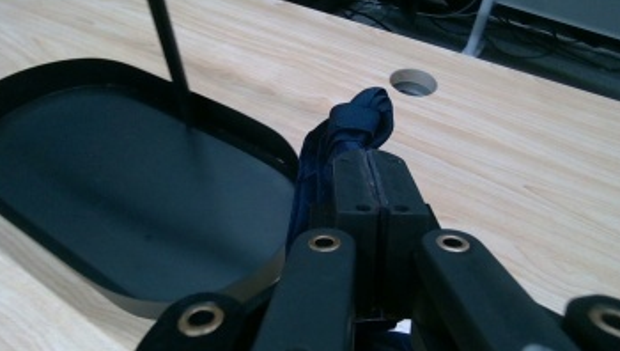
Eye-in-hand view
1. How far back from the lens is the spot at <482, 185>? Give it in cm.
30.0 centimetres.
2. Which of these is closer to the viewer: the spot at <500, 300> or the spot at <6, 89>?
The spot at <500, 300>.
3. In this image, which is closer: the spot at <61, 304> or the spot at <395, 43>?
The spot at <61, 304>.
